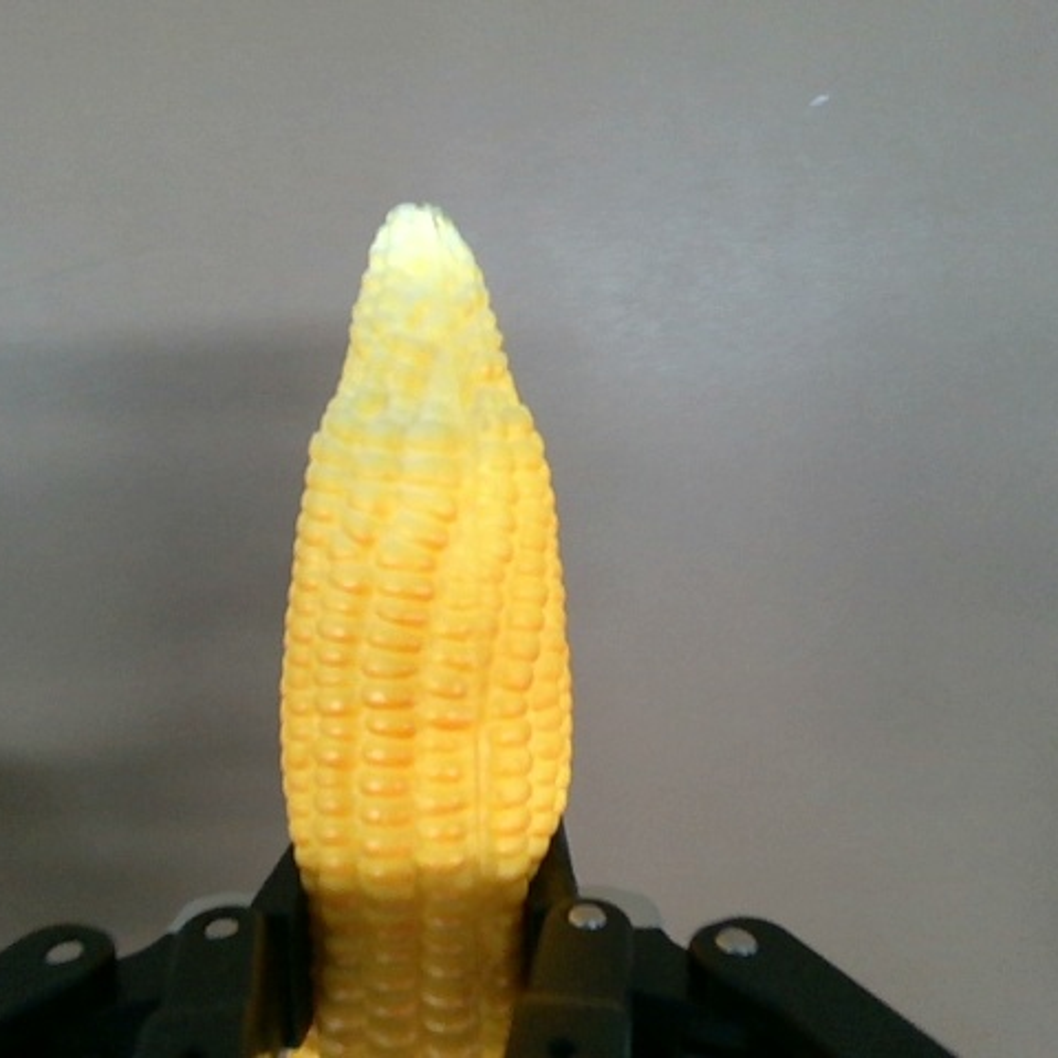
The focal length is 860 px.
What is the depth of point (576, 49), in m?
0.33
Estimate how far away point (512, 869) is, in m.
0.12
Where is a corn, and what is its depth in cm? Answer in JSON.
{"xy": [424, 693], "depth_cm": 11.6}
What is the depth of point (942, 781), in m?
0.41
